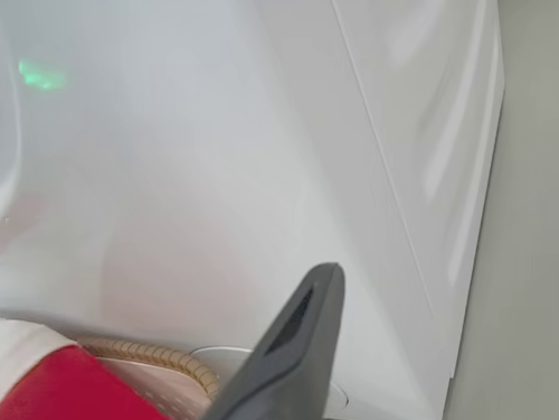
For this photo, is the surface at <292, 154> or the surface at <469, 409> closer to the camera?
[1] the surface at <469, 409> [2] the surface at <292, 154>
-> 2
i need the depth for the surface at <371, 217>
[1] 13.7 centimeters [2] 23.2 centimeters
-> 2
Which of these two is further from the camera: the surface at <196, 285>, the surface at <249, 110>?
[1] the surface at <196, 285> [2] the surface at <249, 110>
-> 1
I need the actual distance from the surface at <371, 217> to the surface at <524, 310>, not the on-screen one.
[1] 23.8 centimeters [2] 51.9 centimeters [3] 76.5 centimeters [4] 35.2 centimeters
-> 1
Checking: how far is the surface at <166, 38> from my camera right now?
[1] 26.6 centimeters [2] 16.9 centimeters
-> 2
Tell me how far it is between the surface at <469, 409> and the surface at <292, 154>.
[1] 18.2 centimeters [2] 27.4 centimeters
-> 2
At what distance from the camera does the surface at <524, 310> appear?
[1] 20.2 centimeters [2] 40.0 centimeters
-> 2
